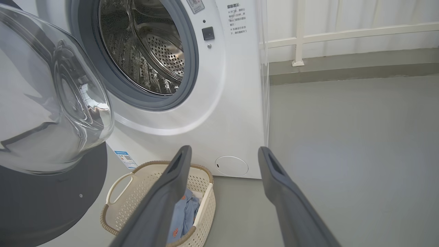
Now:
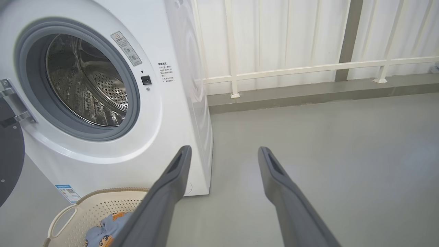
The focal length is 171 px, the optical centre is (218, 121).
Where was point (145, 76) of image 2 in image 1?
[208, 28]
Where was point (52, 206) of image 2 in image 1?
[114, 169]
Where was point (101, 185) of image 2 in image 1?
[156, 155]
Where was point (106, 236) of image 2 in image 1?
hidden
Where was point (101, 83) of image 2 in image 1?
[154, 48]
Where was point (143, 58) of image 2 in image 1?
[207, 2]
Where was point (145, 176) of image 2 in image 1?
[199, 152]
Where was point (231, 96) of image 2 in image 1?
[293, 64]
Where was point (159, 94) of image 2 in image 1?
[223, 53]
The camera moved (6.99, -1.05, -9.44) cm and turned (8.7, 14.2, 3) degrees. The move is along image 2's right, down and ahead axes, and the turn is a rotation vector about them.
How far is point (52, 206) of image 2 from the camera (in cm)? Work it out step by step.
Same point in image 1: (114, 169)
Lens distortion: too large to triangulate
Depth by eye ≈ 66.6 cm
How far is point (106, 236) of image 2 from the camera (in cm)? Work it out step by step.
Same point in image 1: hidden, so can't triangulate
Depth by eye ≈ 45.0 cm
